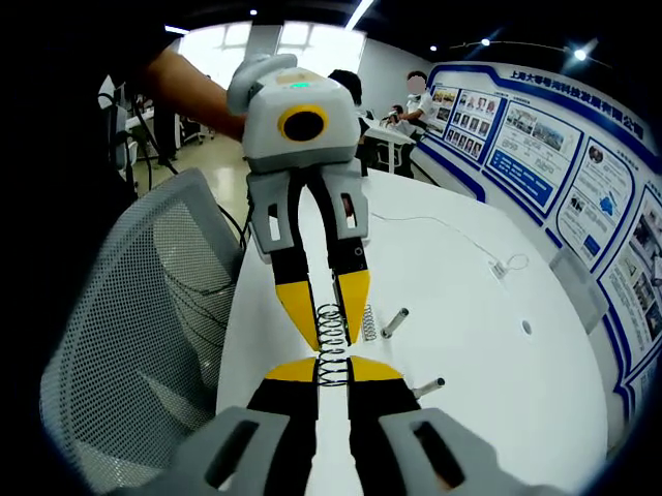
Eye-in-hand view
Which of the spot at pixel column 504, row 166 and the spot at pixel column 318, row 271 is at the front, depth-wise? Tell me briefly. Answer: Closer: the spot at pixel column 318, row 271
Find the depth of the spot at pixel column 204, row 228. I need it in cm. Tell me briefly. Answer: I'd estimate 27.0 centimetres.
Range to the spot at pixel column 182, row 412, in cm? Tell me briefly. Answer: I'd say 15.5 centimetres.
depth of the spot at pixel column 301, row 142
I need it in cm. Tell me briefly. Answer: About 11.7 centimetres from the camera.
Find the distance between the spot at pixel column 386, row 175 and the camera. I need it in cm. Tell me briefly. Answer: That's 77.4 centimetres.
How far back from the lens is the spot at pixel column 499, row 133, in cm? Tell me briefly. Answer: Estimated at 183.4 centimetres.
